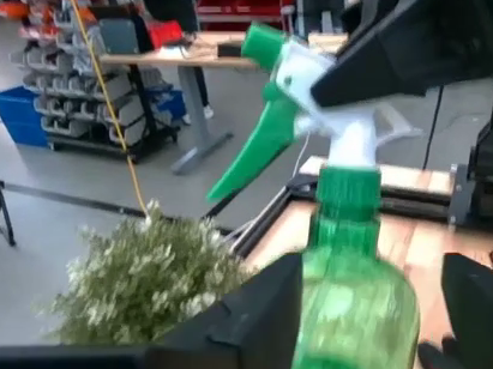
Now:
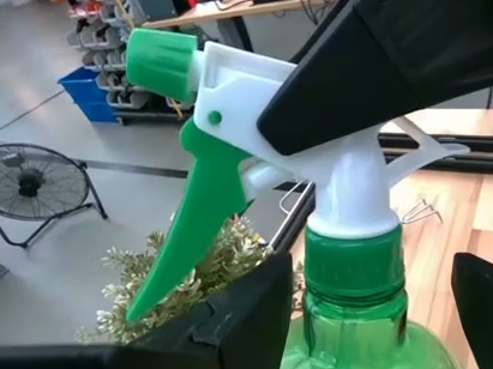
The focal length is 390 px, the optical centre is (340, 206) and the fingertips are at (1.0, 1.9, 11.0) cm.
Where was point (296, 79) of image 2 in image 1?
[340, 68]
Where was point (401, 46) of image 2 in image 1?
[396, 58]
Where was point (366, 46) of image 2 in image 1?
[382, 56]
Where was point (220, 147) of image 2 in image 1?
[286, 100]
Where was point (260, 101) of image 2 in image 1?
[313, 76]
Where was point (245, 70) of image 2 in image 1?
[307, 58]
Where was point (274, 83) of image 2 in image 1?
[321, 68]
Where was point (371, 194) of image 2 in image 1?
[366, 147]
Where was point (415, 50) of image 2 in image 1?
[403, 62]
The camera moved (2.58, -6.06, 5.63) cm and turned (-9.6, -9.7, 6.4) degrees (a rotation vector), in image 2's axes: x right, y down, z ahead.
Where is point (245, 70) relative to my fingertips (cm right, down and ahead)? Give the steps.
In image 1: (307, 58)
Lens distortion: small
Without the rotation = (307, 58) rotated by (9.6, 9.7, -6.4) degrees = (352, -21)
Parallax in x = 352 - 245 = 107 px
Pixels from centre = 352 - 340 = 12 px
Depth = (focal length * move right - pixels from centre * move ahead) / parallax = (390 * 2.58 - 12 * 5.63) / 107 = (1006.2 - 67.56) / 107 = 938.64 / 107 = 8.8 cm
Right of the camera = (x - centre x) * depth / focal length = (245 - 340) * 8.8 / 390 = -2.1 cm
Down from the camera = (y - centre y) * depth / focal length = (70 - 206) * 8.8 / 390 = -3.1 cm
From the fingertips = (right, down, depth) - fingertips = (-2.1, -3.1, 8.8) - (1.0, 1.9, 11.0) = (-3.1, -5.0, -2.2) cm
Would closing now pinch that exact spot? no
